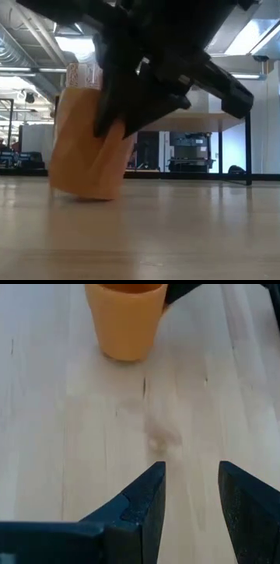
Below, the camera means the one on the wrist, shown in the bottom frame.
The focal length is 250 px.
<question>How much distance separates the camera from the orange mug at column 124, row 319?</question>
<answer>0.265 meters.</answer>
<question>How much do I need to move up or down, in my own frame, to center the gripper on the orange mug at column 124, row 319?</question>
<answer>0.071 meters up.</answer>
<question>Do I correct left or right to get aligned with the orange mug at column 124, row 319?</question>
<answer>Left.</answer>
